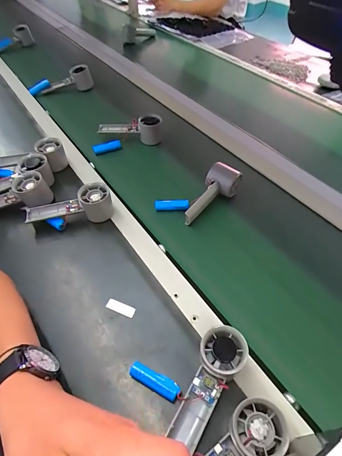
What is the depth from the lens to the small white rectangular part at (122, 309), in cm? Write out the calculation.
Opposite edges: (107, 302), (134, 314)
Actual size across the line of sight ≈ 4.5 cm
Size in the image = sqrt((134 - 107)^2 + (314 - 302)^2) = 30 px
Focal length ≈ 290 px
Depth = focal length * actual size / size in the image = 290 * 4.5 / 30 = 43.5 cm
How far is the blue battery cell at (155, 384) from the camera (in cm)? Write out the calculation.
Opposite edges: (131, 366), (179, 395)
Actual size across the line of sight ≈ 7.3 cm
Size in the image = sqrt((179 - 131)^2 + (395 - 366)^2) = 56 px
Depth = focal length * actual size / size in the image = 290 * 7.3 / 56 = 37.8 cm
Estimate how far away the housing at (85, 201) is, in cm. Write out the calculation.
Opposite edges: (25, 207), (113, 207)
Actual size across the line of sight ≈ 16.7 cm
Size in the image = 113 - 25 = 88 px
Depth = focal length * actual size / size in the image = 290 * 16.7 / 88 = 55.0 cm
